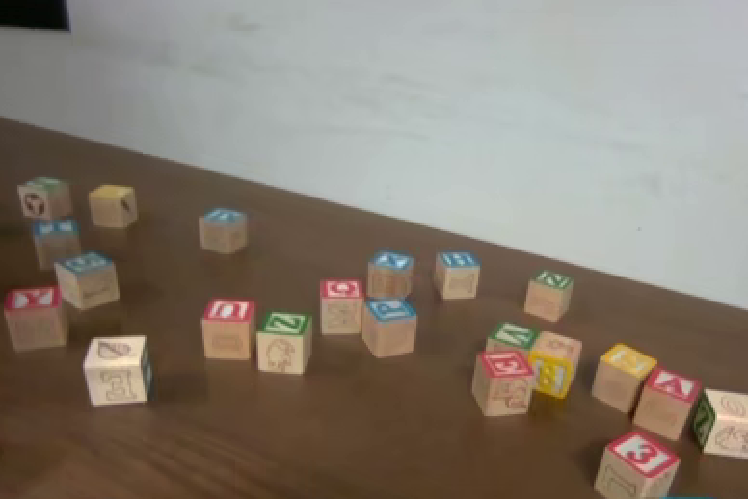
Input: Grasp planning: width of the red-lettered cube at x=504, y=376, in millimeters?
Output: 40mm
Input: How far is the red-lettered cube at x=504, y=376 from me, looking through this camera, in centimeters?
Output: 39.2cm
